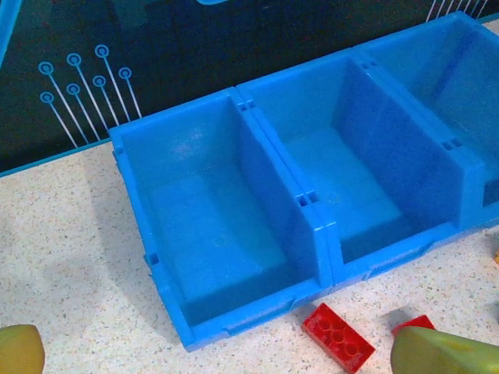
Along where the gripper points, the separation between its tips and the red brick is 19 cm.
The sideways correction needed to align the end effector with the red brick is 12 cm to the right.
